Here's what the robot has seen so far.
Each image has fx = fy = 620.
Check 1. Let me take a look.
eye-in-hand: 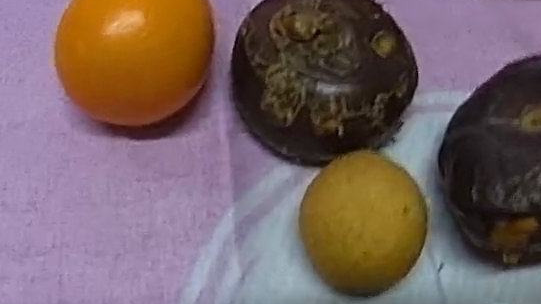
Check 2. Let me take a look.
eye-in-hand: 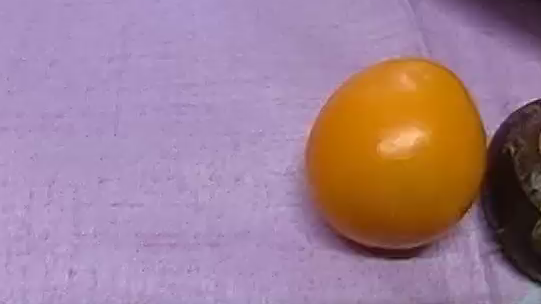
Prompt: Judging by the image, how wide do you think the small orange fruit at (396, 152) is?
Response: Approximately 3.5 centimeters.

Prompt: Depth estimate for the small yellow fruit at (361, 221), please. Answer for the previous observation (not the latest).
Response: Approximately 10.9 centimeters.

